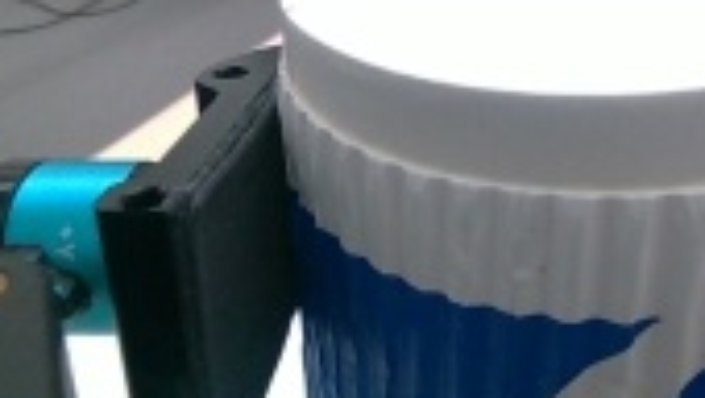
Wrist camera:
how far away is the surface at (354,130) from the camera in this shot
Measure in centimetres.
about 7 cm
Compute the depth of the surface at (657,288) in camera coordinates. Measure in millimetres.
about 66 mm
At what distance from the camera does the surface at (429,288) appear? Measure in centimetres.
about 7 cm
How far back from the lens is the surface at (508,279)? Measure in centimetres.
about 7 cm
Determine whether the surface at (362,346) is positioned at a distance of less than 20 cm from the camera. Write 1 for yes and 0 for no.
1
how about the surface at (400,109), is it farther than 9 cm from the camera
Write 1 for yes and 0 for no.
0
